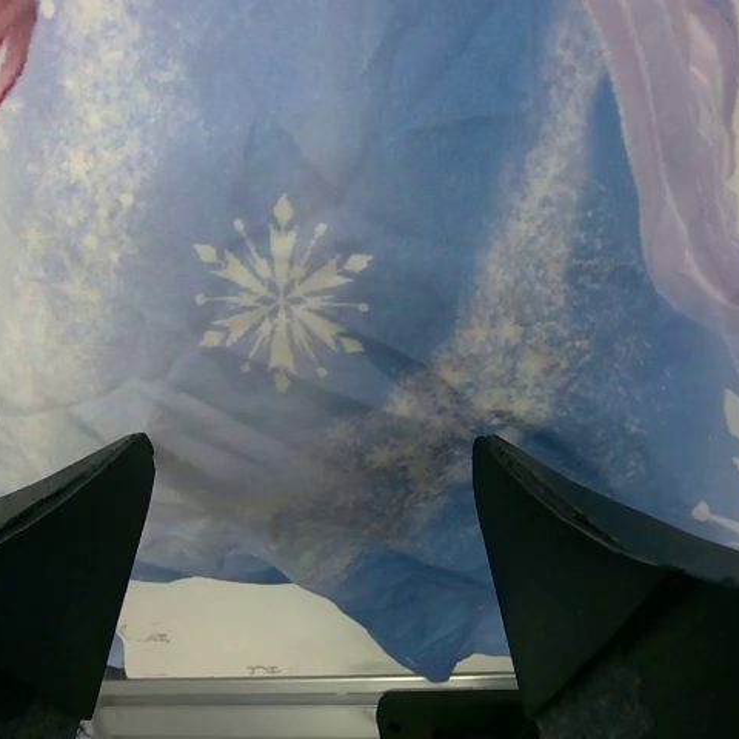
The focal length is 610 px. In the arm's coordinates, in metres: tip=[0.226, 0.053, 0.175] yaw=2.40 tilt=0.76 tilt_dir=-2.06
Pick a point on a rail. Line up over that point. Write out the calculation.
Rail: pixel (247, 701)
Spot straight below the gripper: (403, 355)
Error right in the picture ≈ -0.089 m
Error up in the picture ≈ -0.216 m
Picture right, in the arm's axes = (cos(yaw), sin(yaw)) = (cos(2.40), sin(2.40)) = (-0.737, 0.675)
Picture up, in the arm's axes = (-sin(yaw), cos(yaw)) = (-0.675, -0.737)
Move = error right · picture right + error up · picture up = -0.089 · (-0.737, 0.675) + (-0.216) · (-0.675, -0.737) = (0.211, 0.099) m
Target = tip + move = (0.226, 0.053) + (0.211, 0.099) = (0.437, 0.152) m
Length of the move = √(0.211² + 0.099²) = 0.233 m
Already lined up (within 0.02 m)? 0.233 ≥ 0.02, so no
